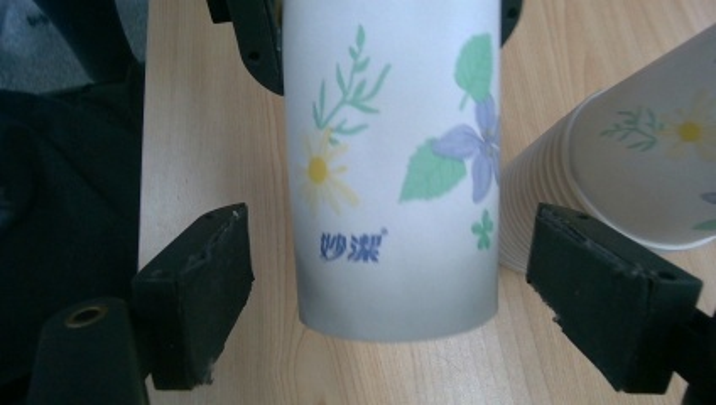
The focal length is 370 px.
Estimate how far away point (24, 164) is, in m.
0.271
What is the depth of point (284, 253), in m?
0.228
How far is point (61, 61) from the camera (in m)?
0.982
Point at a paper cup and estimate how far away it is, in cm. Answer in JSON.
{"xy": [394, 80], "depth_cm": 6.3}
